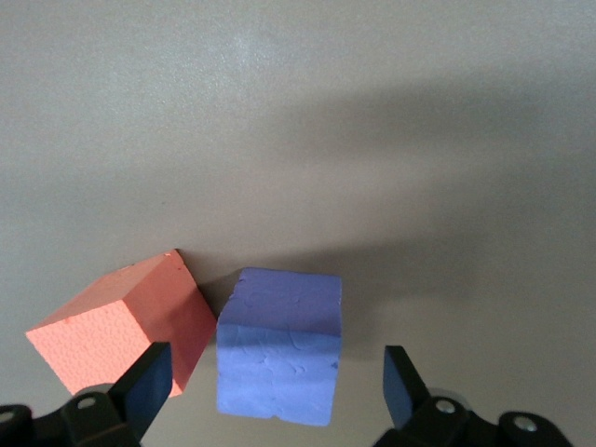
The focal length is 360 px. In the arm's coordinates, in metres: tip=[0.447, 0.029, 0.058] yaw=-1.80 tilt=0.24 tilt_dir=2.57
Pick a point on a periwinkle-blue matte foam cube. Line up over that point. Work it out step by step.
Periwinkle-blue matte foam cube: pixel (280, 318)
Spot straight below the gripper: (281, 350)
Error right in the image ≈ -0.001 m
Error up in the image ≈ 0.011 m
Image right, in the arm's axes = (cos(yaw), sin(yaw)) = (cos(-1.80), sin(-1.80)) = (-0.227, -0.974)
Image up, in the arm's axes = (-sin(yaw), cos(yaw)) = (0.974, -0.227)
Move = error right × image right + error up × image up = -0.001 × (-0.227, -0.974) + 0.011 × (0.974, -0.227) = (0.011, -0.002) m
Goal = tip + move = (0.447, 0.029) + (0.011, -0.002) = (0.458, 0.027) m
Distance to move = √(0.011² + (-0.002)²) = 0.011 m
Lined up already (within 0.02 m)? 0.011 < 0.02, so yes
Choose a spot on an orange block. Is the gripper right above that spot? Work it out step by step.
Orange block: pixel (150, 302)
Spot straight below the gripper: (281, 350)
Error right in the image ≈ -0.068 m
Error up in the image ≈ 0.018 m
Image right, in the arm's axes = (cos(yaw), sin(yaw)) = (cos(-1.80), sin(-1.80)) = (-0.227, -0.974)
Image up, in the arm's axes = (-sin(yaw), cos(yaw)) = (0.974, -0.227)
Move = error right × image right + error up × image up = -0.068 × (-0.227, -0.974) + 0.018 × (0.974, -0.227) = (0.033, 0.062) m
Goal = tip + move = (0.447, 0.029) + (0.033, 0.062) = (0.480, 0.091) m
Distance to move = √(0.033² + 0.062²) = 0.070 m
Lined up (within 0.02 m)? 0.070 ≥ 0.02, so no
